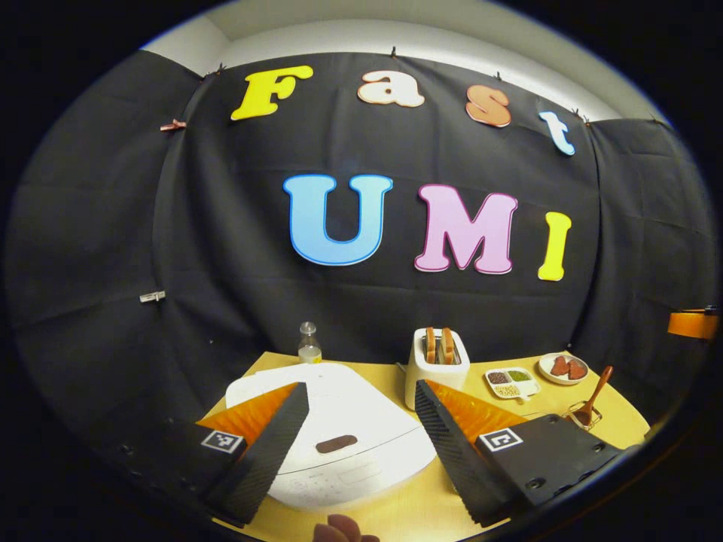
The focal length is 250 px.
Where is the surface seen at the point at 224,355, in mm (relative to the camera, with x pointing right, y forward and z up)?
(-519, 758, -364)

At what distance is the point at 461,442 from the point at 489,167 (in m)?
0.869

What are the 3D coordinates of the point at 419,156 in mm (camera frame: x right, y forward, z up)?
(188, 675, 417)

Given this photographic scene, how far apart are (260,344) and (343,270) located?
422 mm

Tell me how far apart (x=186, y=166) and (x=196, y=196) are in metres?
0.165

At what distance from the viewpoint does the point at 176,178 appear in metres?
0.633

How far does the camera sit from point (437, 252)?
2.378 ft

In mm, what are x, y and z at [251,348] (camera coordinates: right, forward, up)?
(-396, 762, -318)

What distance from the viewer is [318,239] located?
0.708 m

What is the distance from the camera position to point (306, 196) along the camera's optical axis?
2.244 feet

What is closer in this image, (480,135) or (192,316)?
(480,135)

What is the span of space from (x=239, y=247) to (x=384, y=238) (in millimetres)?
457

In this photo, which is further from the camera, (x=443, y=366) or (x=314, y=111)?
(x=314, y=111)

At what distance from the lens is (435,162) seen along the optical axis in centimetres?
67.8

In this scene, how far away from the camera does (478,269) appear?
728mm

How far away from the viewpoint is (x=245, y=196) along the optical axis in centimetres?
67.3

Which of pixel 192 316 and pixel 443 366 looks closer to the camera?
pixel 443 366

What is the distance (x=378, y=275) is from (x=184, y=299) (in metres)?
0.703

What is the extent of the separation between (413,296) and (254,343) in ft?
1.909

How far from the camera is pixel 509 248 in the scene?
2.346 ft

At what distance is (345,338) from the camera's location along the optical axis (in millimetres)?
757
